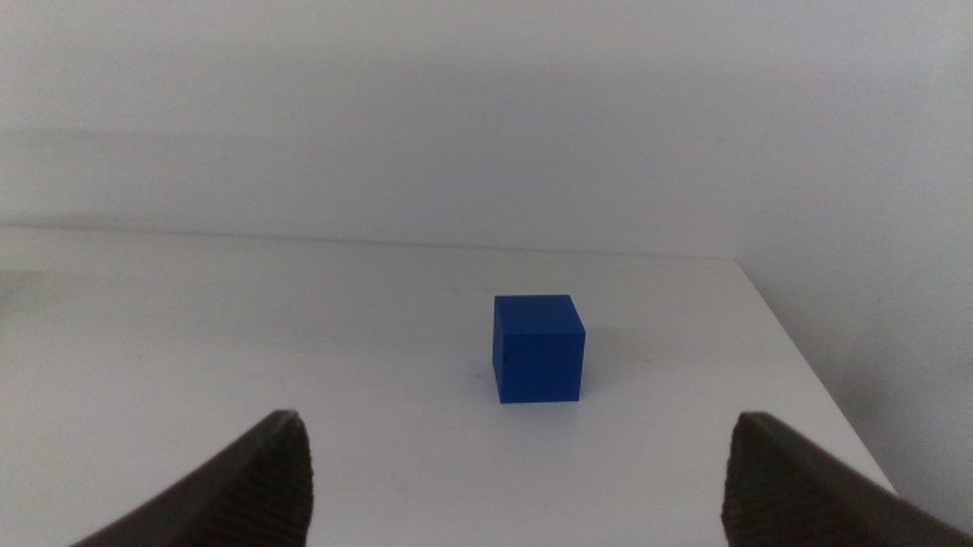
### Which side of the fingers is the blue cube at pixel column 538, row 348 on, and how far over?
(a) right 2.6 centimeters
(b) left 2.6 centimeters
a

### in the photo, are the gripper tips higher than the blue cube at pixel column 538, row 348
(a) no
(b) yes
a

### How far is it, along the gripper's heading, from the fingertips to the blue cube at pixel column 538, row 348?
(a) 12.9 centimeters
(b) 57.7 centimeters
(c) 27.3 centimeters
c

